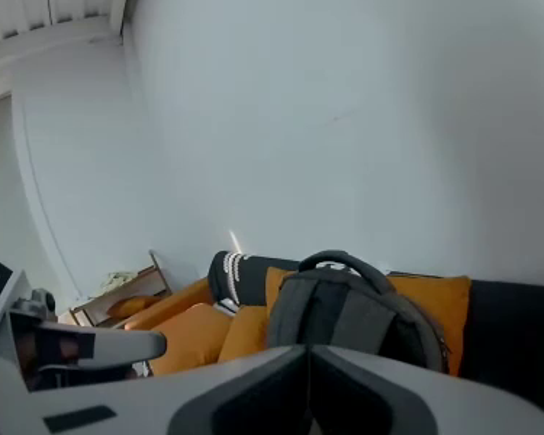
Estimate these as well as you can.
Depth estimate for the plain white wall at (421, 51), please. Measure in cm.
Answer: about 26.8 centimeters
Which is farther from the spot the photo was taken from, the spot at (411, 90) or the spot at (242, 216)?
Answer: the spot at (242, 216)
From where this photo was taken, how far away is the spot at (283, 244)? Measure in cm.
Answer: about 72.8 centimeters
